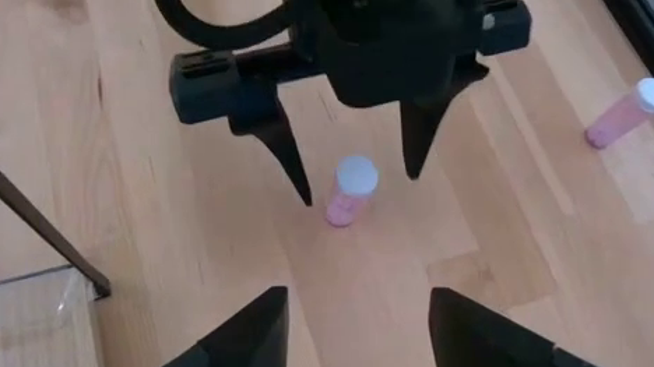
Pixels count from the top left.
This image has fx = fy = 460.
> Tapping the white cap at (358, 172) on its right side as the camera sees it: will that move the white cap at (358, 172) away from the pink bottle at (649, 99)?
yes
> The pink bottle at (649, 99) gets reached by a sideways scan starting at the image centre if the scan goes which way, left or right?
right
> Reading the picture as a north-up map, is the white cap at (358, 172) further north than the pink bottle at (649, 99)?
no
